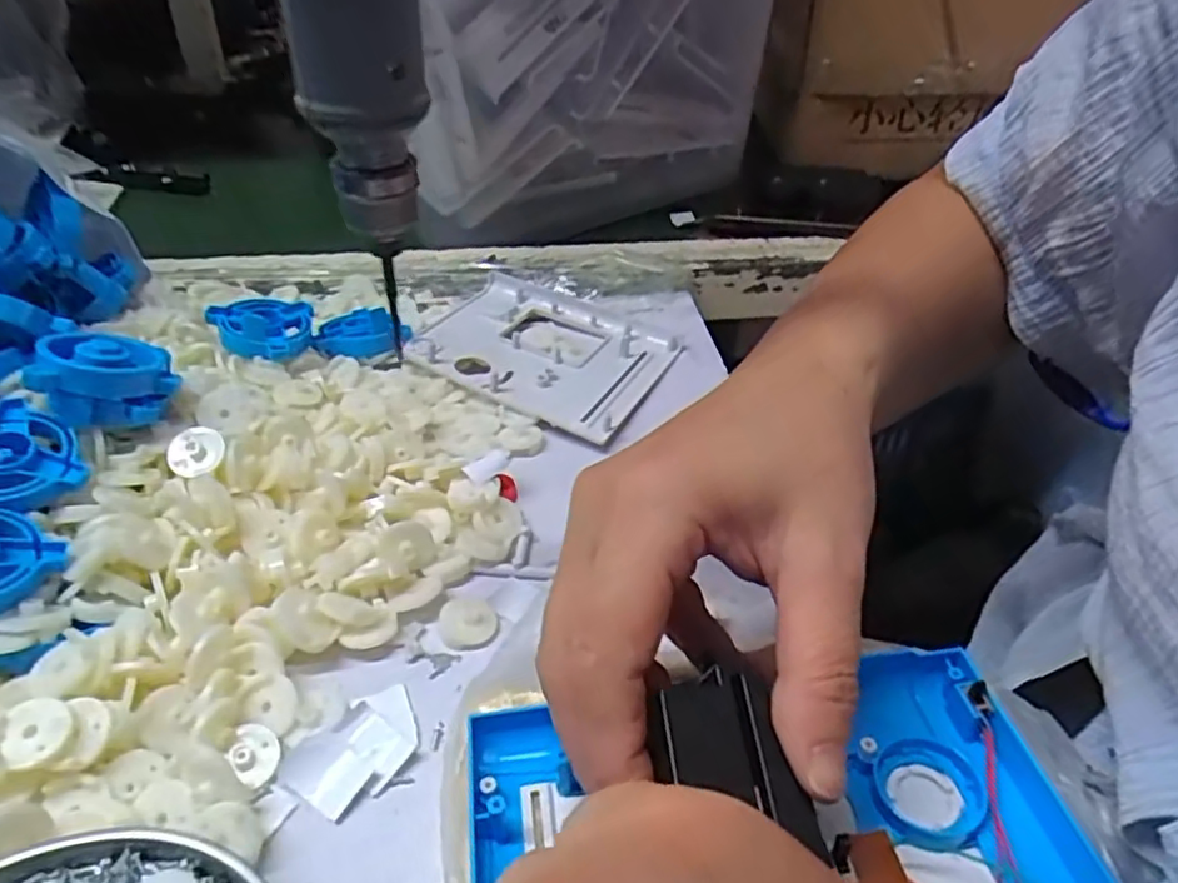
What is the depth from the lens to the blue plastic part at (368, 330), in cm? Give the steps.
Opposite edges: (321, 353), (408, 326)
True size across the line of sight ≈ 5.4 cm
Size in the image = sqrt((408 - 321)^2 + (353 - 326)^2) = 91 px
Focal length ≈ 790 px
Distance from the camera = focal length * true size / size in the image = 790 * 5.4 / 91 = 46.9 cm
